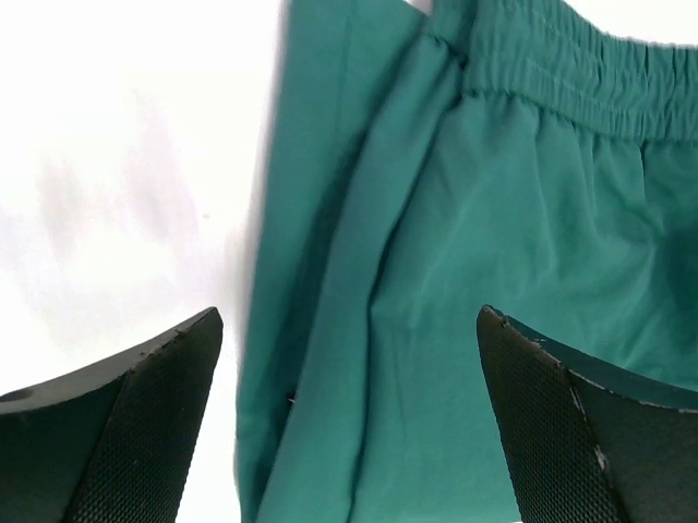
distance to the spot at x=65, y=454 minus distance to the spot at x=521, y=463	-1.6 inches
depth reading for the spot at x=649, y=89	8.5 inches
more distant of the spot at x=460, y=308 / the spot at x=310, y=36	the spot at x=460, y=308
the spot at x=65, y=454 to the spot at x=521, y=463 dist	4.1 inches
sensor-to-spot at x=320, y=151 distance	7.3 inches
